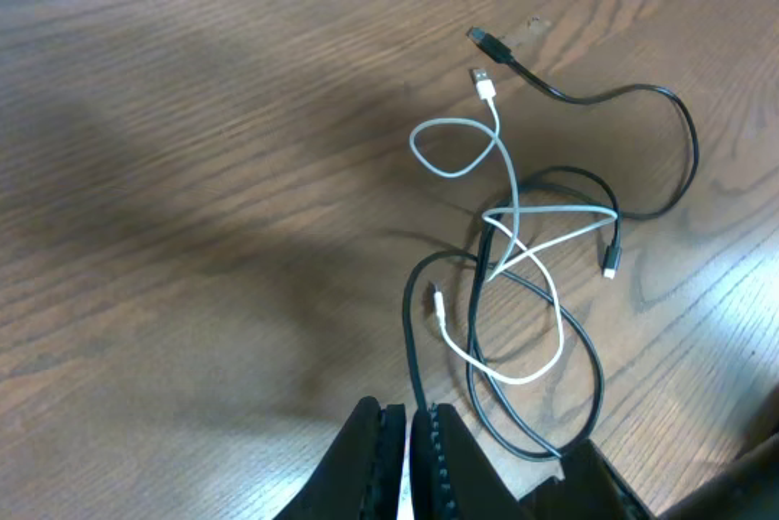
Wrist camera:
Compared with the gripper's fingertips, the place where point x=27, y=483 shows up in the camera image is lower.
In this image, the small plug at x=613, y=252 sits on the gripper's right.
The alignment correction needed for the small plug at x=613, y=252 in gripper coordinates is 7.0 inches to the right and 3.9 inches down.
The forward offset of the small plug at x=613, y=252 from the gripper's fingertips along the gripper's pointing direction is 11.6 inches.
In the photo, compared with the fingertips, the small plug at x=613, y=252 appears higher.
